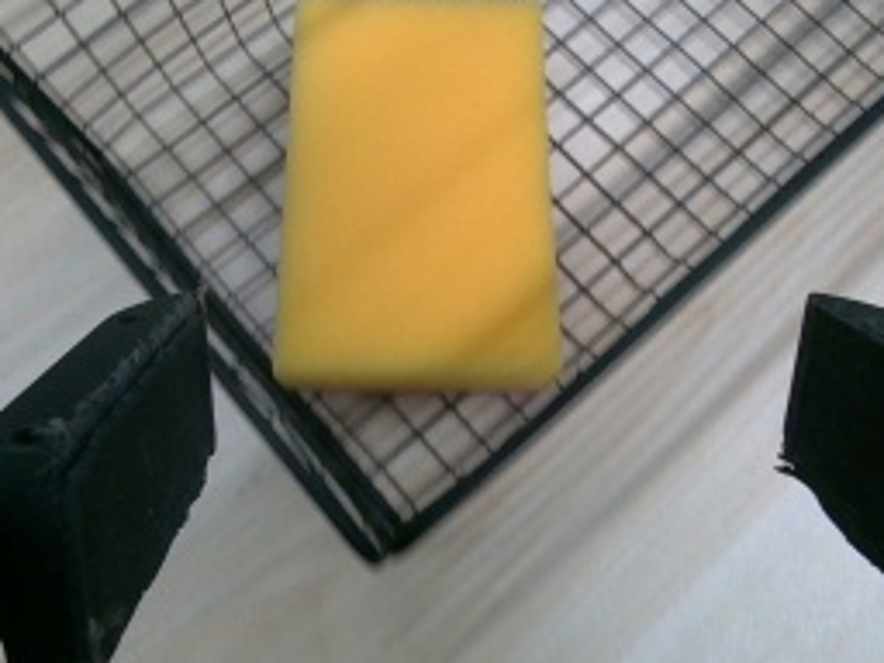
To pick up the yellow sponge @ (x=416, y=267), how wide is it across?

65 millimetres

Camera distance of the yellow sponge @ (x=416, y=267)?

181 millimetres

